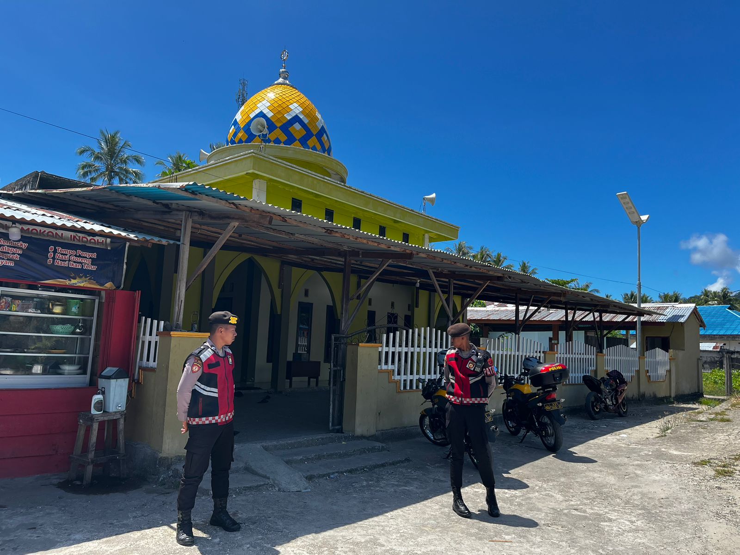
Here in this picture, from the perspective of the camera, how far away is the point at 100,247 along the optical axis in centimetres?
607

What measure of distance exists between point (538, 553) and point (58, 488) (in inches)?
175

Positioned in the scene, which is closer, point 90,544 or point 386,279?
point 90,544

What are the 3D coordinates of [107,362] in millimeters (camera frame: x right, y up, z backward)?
(-2944, -954, -6168)

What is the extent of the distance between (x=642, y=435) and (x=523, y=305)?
35.1 ft

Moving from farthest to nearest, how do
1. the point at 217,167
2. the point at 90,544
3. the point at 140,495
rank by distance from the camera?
the point at 217,167
the point at 140,495
the point at 90,544

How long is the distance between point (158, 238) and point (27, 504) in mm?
2940

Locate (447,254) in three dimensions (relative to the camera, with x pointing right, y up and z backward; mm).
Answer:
(1250, 369, -8859)

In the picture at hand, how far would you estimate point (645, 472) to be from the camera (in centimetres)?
683

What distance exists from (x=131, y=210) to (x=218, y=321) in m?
3.35

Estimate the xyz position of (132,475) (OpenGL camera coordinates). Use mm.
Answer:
(-2525, -2098, -5824)

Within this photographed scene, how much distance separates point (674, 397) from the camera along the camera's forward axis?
55.2ft

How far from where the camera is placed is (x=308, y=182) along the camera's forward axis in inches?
530

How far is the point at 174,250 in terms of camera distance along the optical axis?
10.3 m

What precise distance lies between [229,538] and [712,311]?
112 ft

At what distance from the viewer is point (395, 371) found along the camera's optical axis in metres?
8.26

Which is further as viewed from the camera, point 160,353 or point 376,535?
point 160,353

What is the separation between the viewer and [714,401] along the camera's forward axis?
1612 centimetres

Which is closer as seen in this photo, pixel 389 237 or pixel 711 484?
pixel 711 484

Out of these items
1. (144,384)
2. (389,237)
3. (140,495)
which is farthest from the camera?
(389,237)

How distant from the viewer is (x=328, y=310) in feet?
49.4

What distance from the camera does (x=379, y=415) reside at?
7.91 meters

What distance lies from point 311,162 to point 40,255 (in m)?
10.2
